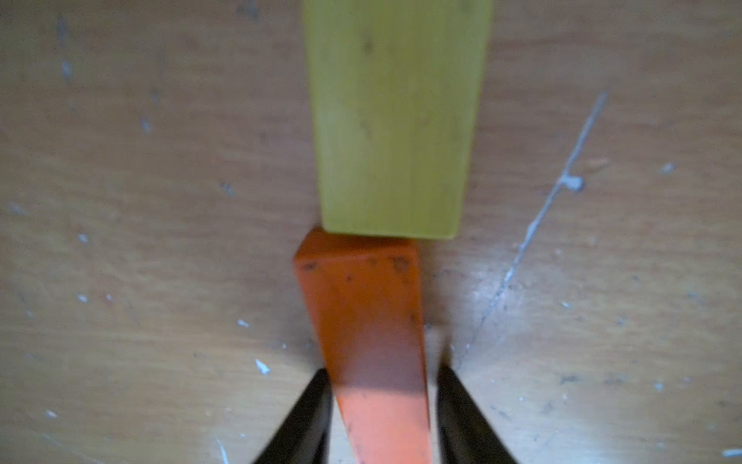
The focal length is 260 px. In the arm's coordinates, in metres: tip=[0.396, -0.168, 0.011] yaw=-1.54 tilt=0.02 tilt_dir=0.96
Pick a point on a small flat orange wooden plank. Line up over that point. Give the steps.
Small flat orange wooden plank: pixel (369, 321)
Where the gripper would land: (380, 381)
Error right in the image ≈ -0.002 m
Error up in the image ≈ 0.040 m
Image right, in the arm's axes = (cos(yaw), sin(yaw)) = (cos(-1.54), sin(-1.54)) = (0.031, -1.000)
Image up, in the arm's axes = (-sin(yaw), cos(yaw)) = (1.000, 0.031)
Move = error right * image right + error up * image up = -0.002 * (0.031, -1.000) + 0.040 * (1.000, 0.031) = (0.040, 0.003) m
Goal = tip + move = (0.396, -0.168) + (0.040, 0.003) = (0.436, -0.165) m
Length of the move = sqrt(0.040^2 + 0.003^2) = 0.040 m
Lined up before the move (within 0.02 m)? 0.040 >= 0.02, so no
